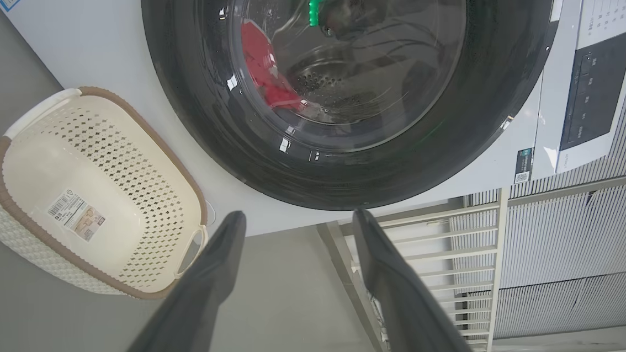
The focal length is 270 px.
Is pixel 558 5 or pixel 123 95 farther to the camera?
pixel 123 95

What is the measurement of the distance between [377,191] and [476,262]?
1.661m

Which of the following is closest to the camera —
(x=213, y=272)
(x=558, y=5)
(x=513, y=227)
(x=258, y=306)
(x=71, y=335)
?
(x=213, y=272)

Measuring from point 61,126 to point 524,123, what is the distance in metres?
0.695

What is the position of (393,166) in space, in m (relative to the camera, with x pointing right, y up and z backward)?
(0.122, 0.013, -0.411)

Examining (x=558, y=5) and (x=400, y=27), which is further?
(x=400, y=27)

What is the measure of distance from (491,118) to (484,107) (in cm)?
1.7

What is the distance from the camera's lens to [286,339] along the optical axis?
95.5 cm

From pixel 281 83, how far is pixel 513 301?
241.7 cm

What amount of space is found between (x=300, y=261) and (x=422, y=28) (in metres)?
1.132

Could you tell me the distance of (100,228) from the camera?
0.435 m

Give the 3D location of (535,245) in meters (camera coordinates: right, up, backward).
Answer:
(1.344, -0.418, -1.613)

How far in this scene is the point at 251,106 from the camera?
407mm

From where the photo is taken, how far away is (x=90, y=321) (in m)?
0.380

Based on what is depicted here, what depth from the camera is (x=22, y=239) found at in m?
0.265

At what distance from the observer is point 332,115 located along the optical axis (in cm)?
46.4

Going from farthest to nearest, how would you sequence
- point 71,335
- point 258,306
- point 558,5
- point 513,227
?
point 513,227
point 258,306
point 71,335
point 558,5

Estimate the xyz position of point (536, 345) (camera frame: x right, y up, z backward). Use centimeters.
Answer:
(196.9, -148.2, -225.2)

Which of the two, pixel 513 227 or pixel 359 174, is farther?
pixel 513 227

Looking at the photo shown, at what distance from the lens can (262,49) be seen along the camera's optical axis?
41.5 centimetres

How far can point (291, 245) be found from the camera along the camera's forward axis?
1.238m

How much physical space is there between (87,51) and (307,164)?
370 millimetres

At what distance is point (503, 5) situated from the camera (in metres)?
0.294
